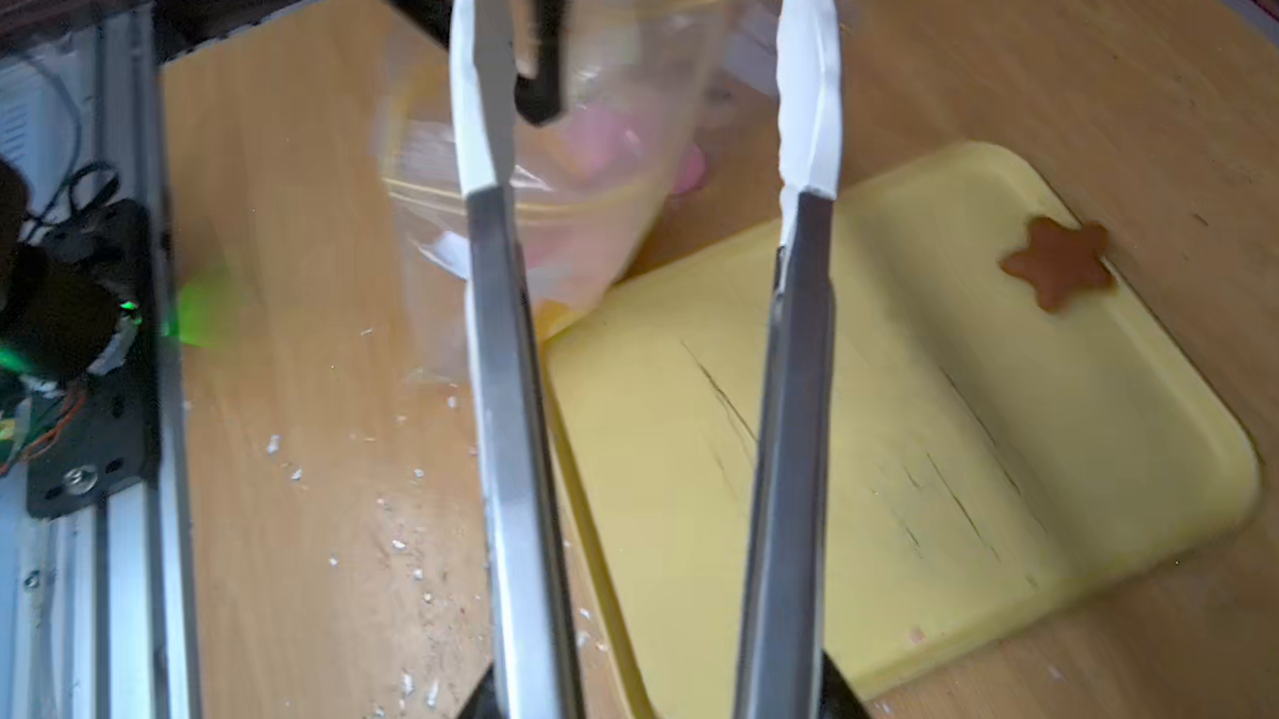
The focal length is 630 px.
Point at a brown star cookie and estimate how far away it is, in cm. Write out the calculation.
Position in the image: (1058, 261)
Endpoints: (1014, 277), (1110, 237)
Size in the image = sqrt((1110 - 1014)^2 + (277 - 237)^2) = 104 px
Physical size ≈ 5.8 cm
Distance = focal length * physical size / size in the image = 630 * 5.8 / 104 = 35.1 cm
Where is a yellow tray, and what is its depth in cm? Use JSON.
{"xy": [1002, 468], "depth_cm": 30.7}
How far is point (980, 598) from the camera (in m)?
0.28
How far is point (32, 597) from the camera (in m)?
0.34
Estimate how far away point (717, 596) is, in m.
0.30
